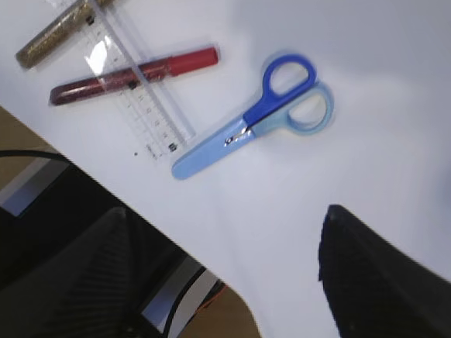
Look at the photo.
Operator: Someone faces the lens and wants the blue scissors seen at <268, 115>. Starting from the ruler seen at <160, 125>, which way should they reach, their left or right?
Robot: left
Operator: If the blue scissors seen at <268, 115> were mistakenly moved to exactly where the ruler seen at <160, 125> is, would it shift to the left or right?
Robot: left
